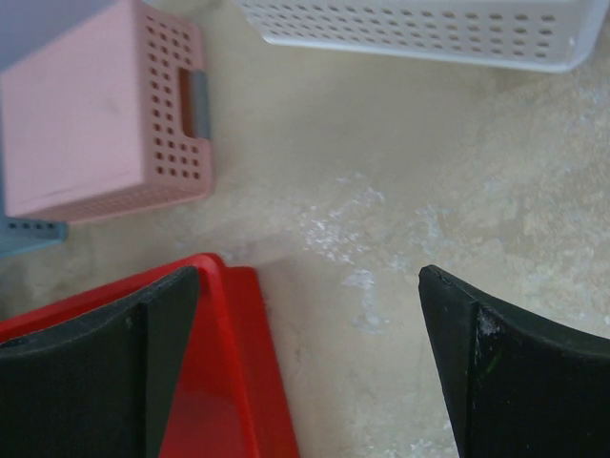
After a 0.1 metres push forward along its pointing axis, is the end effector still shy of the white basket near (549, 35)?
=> yes
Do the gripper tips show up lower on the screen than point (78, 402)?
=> no
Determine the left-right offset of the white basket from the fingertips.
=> 0.15 metres right
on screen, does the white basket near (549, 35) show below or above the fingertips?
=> above
